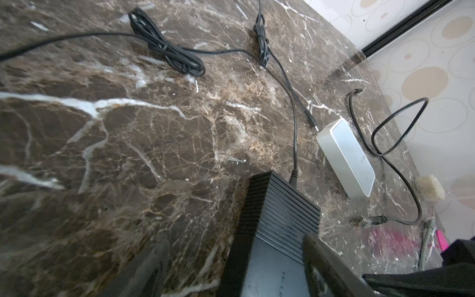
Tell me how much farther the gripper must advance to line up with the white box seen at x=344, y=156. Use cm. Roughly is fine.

14 centimetres

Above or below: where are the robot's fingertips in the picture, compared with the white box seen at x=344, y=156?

below

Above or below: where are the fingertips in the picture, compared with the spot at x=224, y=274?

above

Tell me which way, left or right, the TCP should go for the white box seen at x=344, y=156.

right

